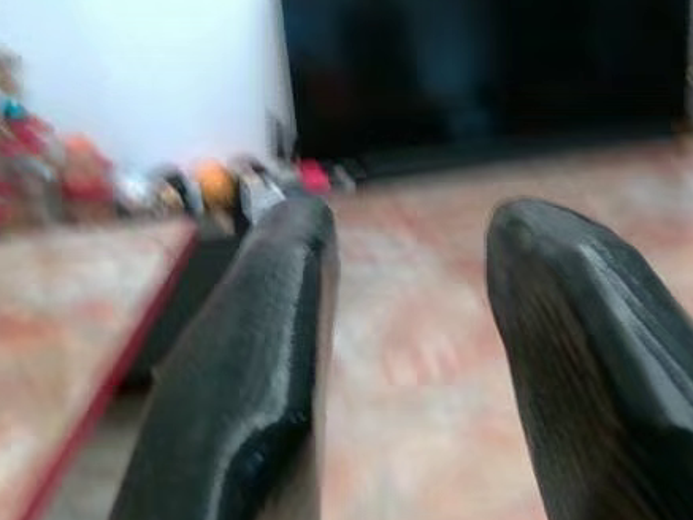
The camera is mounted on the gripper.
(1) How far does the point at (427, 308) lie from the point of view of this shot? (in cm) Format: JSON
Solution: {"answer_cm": 53}
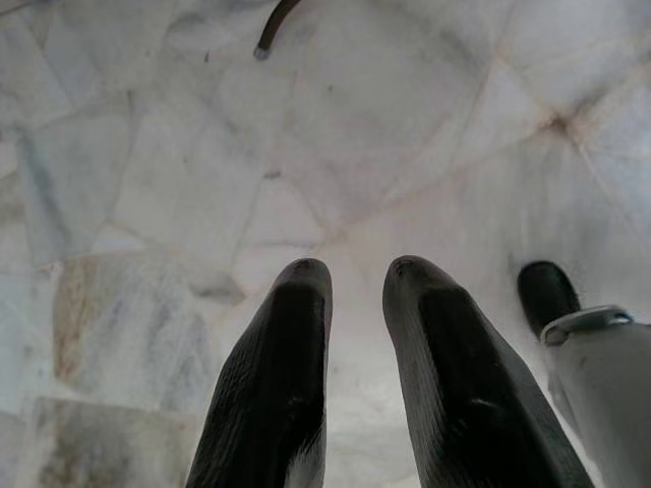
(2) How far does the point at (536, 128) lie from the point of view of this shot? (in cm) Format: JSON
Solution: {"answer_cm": 62}
